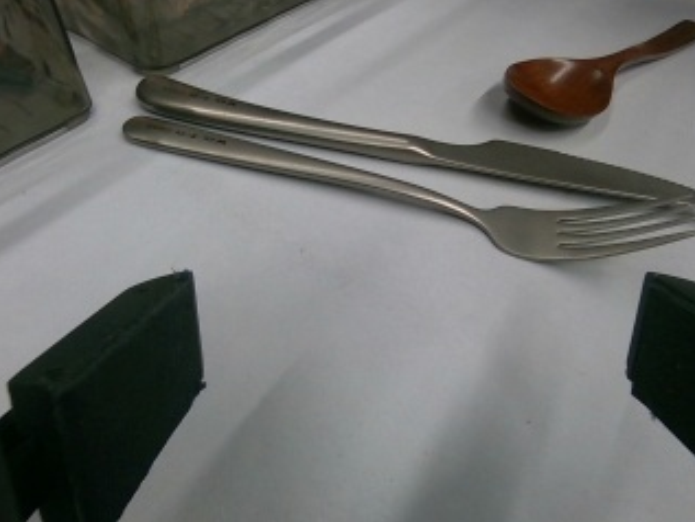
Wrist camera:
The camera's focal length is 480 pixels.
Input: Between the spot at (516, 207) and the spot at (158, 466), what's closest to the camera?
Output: It looks like the spot at (158, 466) is nearer.
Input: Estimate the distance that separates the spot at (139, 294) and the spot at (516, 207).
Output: Somewhere around 5.2 inches.
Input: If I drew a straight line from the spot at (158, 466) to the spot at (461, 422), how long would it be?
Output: I'd say 2.9 inches.
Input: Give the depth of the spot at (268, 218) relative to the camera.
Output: Roughly 6.2 inches.
